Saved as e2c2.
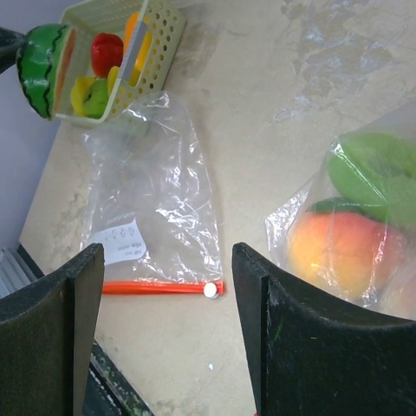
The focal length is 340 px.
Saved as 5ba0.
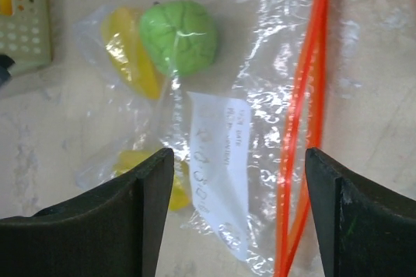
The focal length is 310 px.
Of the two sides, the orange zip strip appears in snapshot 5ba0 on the right.
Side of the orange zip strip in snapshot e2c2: left.
